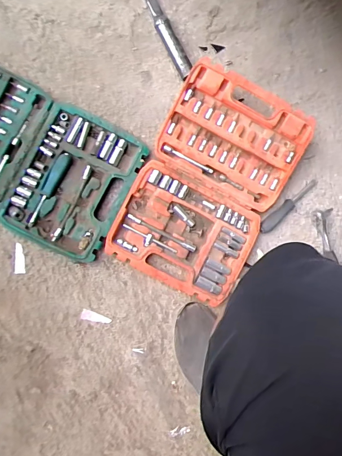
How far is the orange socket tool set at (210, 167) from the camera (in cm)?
65.3
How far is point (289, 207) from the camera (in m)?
0.678
